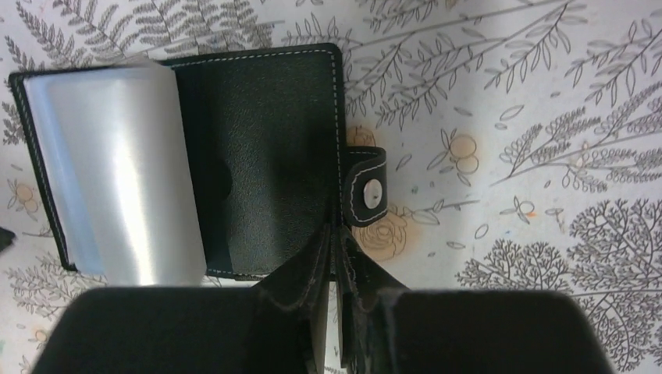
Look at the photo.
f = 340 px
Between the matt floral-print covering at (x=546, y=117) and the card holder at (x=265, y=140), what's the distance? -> around 11 cm
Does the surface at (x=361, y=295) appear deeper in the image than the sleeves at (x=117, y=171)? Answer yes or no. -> no
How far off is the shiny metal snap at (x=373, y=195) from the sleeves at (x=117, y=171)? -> around 11 cm
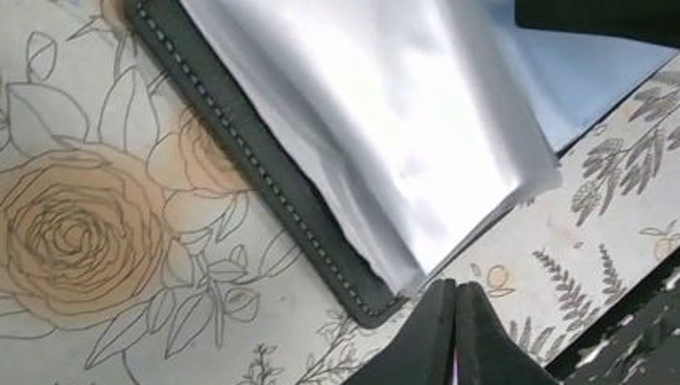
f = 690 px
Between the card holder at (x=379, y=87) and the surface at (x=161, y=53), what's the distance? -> around 5 cm
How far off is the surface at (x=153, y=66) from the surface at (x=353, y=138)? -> around 5 cm
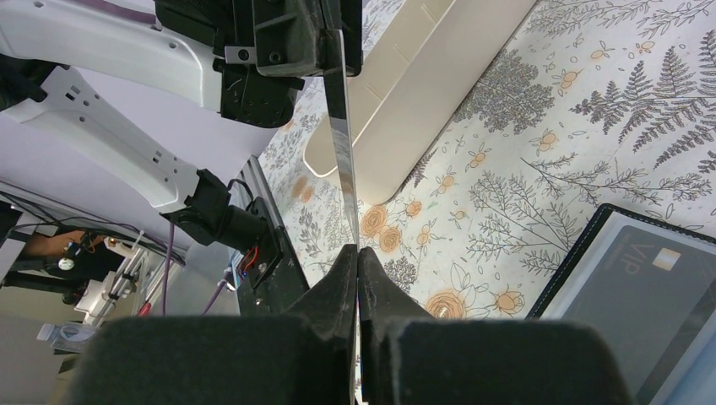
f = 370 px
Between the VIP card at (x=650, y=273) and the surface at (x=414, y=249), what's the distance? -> around 18 cm
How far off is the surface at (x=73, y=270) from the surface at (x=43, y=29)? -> around 131 cm
